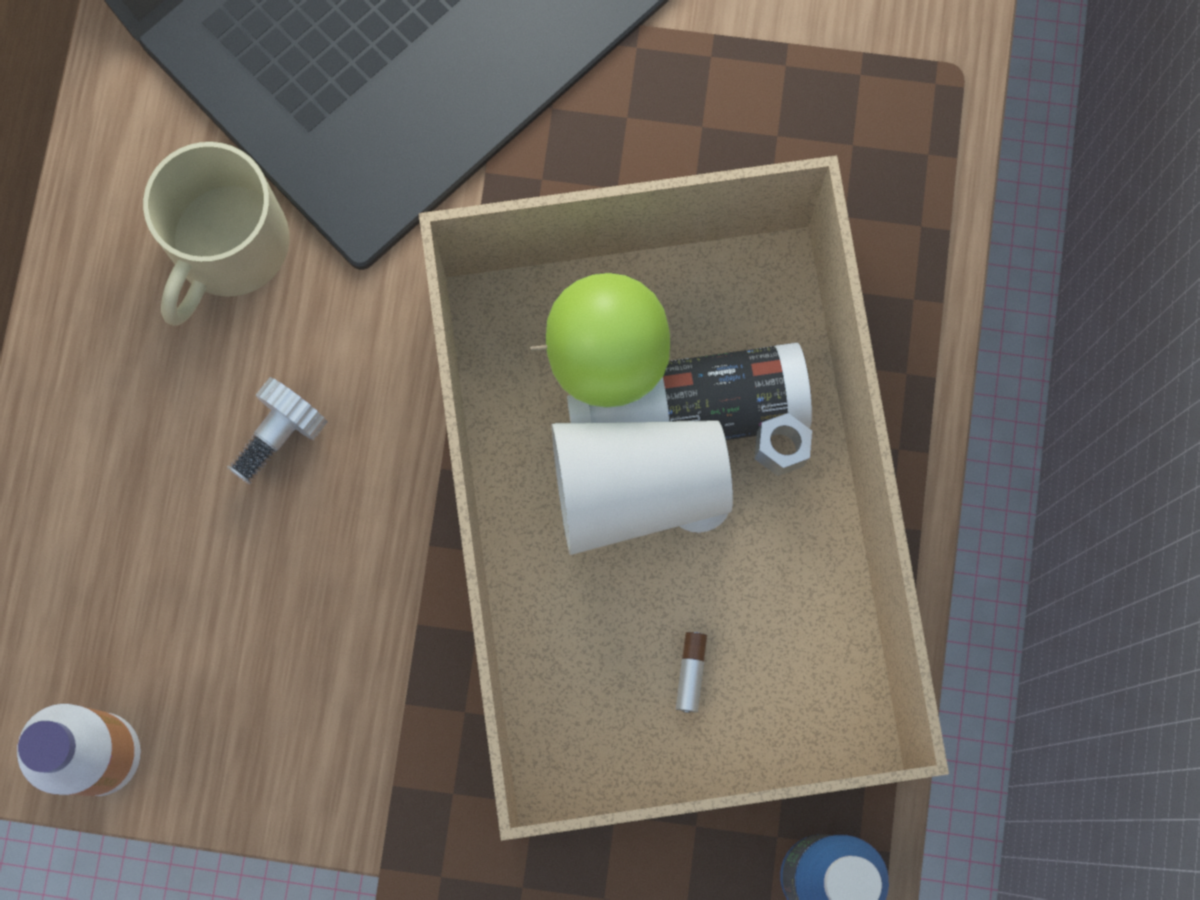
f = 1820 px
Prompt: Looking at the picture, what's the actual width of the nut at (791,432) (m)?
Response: 0.036 metres.

